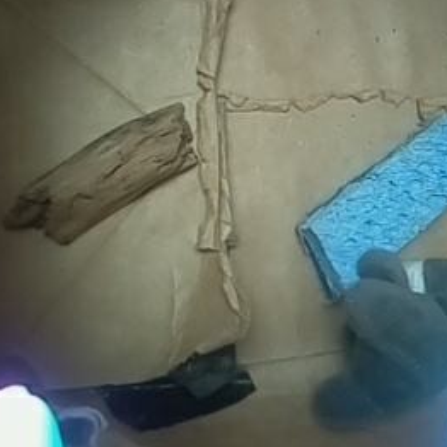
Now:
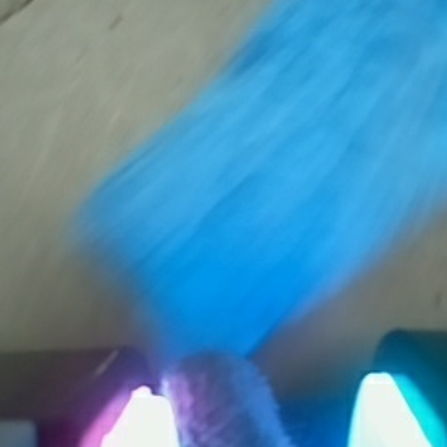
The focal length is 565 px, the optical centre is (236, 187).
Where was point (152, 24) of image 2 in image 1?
[366, 119]
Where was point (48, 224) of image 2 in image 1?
[315, 186]
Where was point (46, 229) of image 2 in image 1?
[314, 188]
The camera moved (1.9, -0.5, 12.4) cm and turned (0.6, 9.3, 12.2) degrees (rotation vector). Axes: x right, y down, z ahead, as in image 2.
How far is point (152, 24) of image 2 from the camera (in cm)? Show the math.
In image 1: (366, 119)
Lens distortion: small
Corrected for the turn = (366, 119) rotated by (-0.6, -9.3, -12.2) degrees = (257, 111)
Disparity in x = 257 − 152 = 105 px
Pixels from centre = 257 − 236 = 21 px
Depth = (focal length × move right − pixels from centre × move ahead) / disparity = (565 × 1.9 − 21 × 12.4) / 105 = (1073.5 − 260.4) / 105 = 813.1 / 105 = 7.7 cm
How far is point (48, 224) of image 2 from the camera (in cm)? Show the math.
In image 1: (315, 186)
Lens distortion: small
Corrected for the turn = (315, 186) rotated by (-0.6, -9.3, -12.2) degrees = (222, 185)
Disparity in x = 222 − 48 = 174 px
Pixels from centre = 222 − 236 = -14 px
Depth = (focal length × move right − pixels from centre × move ahead) / disparity = (565 × 1.9 − (-14) × 12.4) / 174 = (1073.5 − (-173.6)) / 174 = 1247.1 / 174 = 7.2 cm
